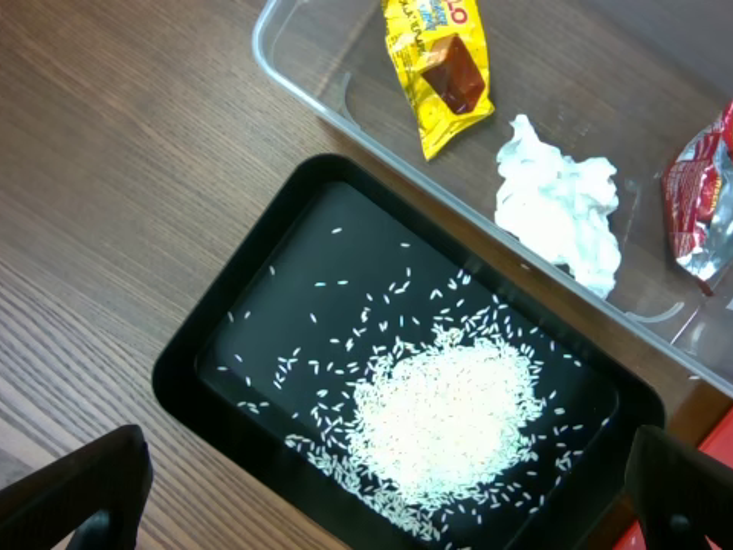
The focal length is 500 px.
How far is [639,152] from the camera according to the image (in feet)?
1.042

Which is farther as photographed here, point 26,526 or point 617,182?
point 617,182

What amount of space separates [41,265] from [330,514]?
260 mm

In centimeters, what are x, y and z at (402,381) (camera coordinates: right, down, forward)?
(2.5, 7.1, 33.2)

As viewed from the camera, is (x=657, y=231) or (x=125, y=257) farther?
(x=125, y=257)

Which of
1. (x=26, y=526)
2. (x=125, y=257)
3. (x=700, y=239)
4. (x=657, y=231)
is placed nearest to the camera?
(x=26, y=526)

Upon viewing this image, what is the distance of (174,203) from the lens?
13.45 inches

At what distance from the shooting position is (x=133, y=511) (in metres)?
0.093

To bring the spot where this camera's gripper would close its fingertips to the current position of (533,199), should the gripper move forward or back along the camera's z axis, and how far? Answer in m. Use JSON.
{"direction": "forward", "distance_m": 0.197}

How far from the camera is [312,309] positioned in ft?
1.099

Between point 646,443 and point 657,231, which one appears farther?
point 657,231

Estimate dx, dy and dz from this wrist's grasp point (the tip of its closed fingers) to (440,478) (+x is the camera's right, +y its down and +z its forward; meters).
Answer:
(0.046, 0.104, 0.238)

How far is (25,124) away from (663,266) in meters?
0.442

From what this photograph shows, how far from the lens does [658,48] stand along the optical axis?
314mm

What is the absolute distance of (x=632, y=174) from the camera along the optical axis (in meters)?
0.318

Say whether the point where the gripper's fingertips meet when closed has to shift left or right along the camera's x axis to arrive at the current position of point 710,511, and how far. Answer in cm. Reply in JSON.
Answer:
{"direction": "right", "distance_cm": 4.6}

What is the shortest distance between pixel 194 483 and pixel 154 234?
17.3cm

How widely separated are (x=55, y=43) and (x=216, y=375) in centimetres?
24.9

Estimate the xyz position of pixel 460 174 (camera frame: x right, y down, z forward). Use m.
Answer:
(0.063, -0.066, 0.326)

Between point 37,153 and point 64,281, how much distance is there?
89 millimetres

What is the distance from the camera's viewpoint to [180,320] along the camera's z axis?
34.4 cm

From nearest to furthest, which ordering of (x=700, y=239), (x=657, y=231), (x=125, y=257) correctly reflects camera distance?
(x=700, y=239), (x=657, y=231), (x=125, y=257)

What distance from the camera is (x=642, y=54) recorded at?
31.5cm

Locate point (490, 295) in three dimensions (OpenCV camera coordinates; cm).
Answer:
(8.3, 1.4, 32.4)

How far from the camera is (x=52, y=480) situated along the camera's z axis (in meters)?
0.073

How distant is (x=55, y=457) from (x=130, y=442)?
0.329 m

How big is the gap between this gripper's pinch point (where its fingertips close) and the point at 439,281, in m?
0.238
